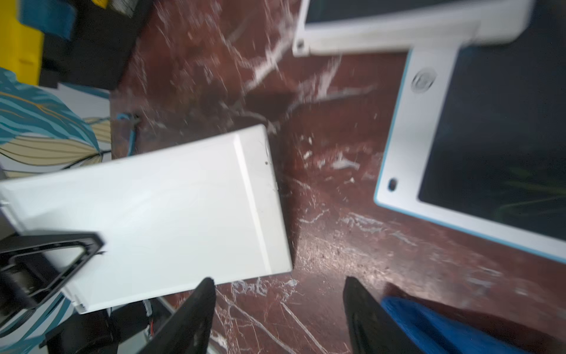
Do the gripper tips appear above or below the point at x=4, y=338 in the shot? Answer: In the shot, the gripper tips are above the point at x=4, y=338.
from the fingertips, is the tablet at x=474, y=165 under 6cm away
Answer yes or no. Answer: no
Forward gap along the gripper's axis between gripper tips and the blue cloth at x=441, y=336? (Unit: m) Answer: Roughly 0.018m ahead of the tips.
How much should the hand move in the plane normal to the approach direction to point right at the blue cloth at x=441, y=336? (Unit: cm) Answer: The alignment correction needed for the blue cloth at x=441, y=336 in the gripper's own frame is 11.7cm to the right and 7.4cm down.
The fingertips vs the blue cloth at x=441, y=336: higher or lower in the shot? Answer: In the shot, the fingertips appear higher than the blue cloth at x=441, y=336.
